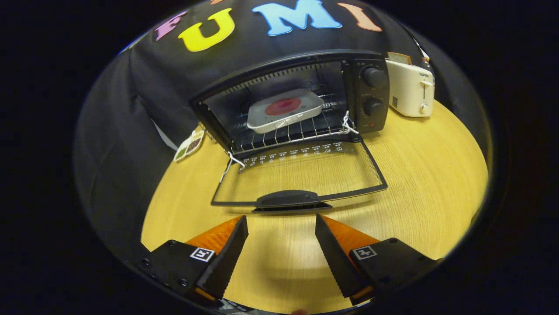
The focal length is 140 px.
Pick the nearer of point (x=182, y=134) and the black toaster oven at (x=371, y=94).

the black toaster oven at (x=371, y=94)

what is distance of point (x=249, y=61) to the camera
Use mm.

~472 mm

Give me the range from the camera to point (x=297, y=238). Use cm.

~16.1 cm

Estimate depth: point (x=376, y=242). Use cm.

~7.1 cm

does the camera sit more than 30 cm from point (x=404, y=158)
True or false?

false

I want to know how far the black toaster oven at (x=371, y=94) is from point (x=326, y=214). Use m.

~0.222 m

